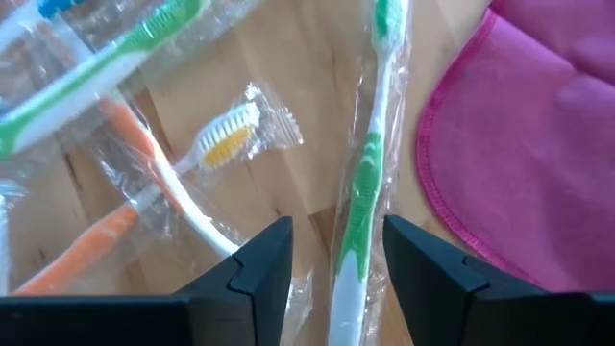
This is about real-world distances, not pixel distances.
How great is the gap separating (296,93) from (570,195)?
0.422ft

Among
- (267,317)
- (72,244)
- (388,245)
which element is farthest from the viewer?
(72,244)

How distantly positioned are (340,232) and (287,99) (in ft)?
0.204

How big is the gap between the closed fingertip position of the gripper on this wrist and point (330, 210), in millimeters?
27

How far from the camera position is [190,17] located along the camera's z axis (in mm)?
121

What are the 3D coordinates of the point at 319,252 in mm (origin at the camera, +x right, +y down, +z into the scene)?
(2, 35, 135)

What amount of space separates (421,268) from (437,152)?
2.86 inches

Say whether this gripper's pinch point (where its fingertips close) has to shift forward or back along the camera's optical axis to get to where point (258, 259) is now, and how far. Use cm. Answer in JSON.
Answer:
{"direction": "back", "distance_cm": 3.8}

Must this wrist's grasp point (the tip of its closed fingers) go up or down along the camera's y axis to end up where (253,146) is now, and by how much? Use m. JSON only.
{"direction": "up", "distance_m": 0.029}

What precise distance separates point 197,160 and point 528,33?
0.156 metres

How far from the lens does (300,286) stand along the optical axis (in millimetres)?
134

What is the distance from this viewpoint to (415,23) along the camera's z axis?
13.9cm

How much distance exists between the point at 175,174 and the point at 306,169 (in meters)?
0.053

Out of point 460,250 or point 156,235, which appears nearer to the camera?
point 460,250

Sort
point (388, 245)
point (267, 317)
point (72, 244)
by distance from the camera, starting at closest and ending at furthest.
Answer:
point (267, 317) → point (388, 245) → point (72, 244)

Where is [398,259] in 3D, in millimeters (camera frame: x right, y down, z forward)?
(25, 26, 93)

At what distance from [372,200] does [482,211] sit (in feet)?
0.166

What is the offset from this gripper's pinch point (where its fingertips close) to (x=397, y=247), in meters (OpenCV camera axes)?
(0.014, 0.004, -0.017)

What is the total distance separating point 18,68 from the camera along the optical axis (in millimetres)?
121

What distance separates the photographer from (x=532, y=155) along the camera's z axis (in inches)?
5.39

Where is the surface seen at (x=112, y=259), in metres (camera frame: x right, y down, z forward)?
(-0.084, 0.037, 0.129)

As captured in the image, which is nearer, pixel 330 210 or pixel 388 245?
pixel 388 245

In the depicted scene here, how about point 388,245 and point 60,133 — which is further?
point 60,133

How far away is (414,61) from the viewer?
138mm

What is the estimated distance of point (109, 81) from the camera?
120 mm

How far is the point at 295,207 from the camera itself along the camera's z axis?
0.135m

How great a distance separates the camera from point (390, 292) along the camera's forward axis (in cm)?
13.6
